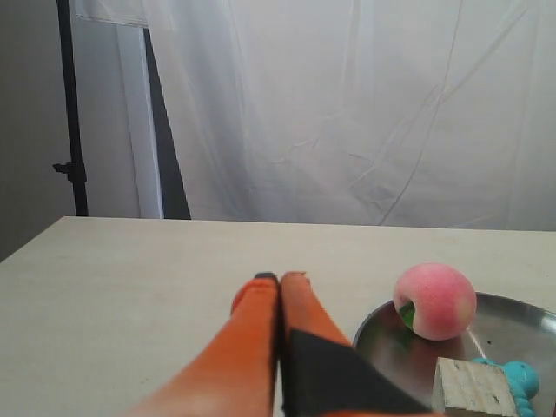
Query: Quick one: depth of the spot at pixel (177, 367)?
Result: 41.2 cm, roughly.
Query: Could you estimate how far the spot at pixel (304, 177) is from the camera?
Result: It's 82.9 cm away.
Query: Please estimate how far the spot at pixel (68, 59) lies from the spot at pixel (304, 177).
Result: Roughly 47.0 cm in a straight line.
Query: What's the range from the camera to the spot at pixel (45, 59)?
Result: 95.2 cm from the camera.
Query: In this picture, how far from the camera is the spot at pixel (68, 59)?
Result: I'd estimate 75.2 cm.
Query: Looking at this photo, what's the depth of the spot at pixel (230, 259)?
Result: It's roughly 60.3 cm from the lens.
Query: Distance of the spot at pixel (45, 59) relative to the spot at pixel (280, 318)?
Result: It comes to 104.3 cm.
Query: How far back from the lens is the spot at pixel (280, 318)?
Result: 9.9 cm, roughly.
